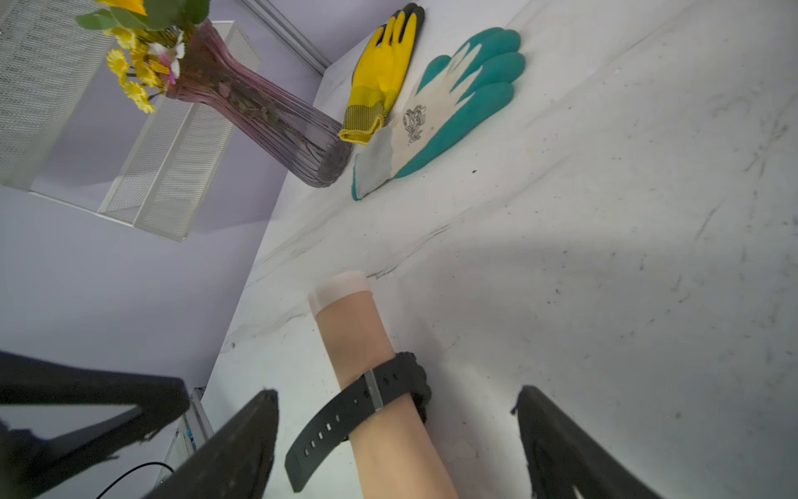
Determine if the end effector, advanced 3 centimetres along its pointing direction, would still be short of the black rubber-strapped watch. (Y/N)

Y

